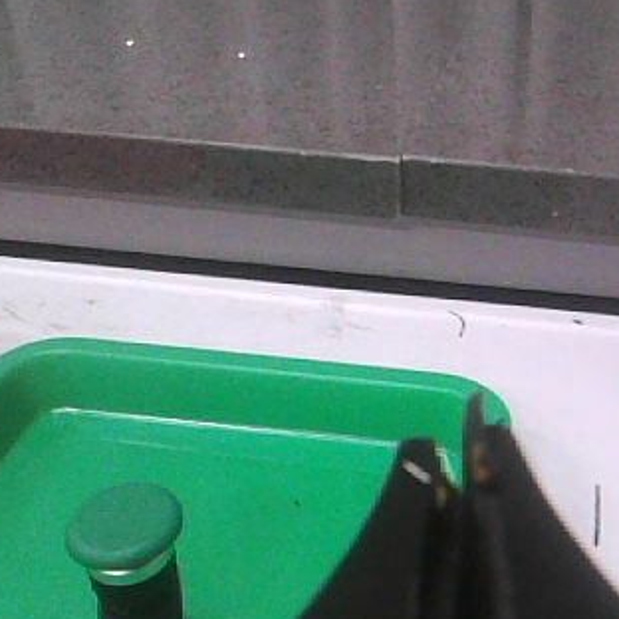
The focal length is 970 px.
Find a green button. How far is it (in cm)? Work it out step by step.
Position in the image: (125, 524)
Edges: (70, 526), (181, 526)
Span in the image = 181 - 70 = 111 px
True span ≈ 3.6 cm
Depth = focal length × true span / span in the image = 970 × 3.6 / 111 = 31.5 cm
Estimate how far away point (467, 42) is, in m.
0.724
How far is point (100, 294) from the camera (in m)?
0.594
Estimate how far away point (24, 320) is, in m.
0.569
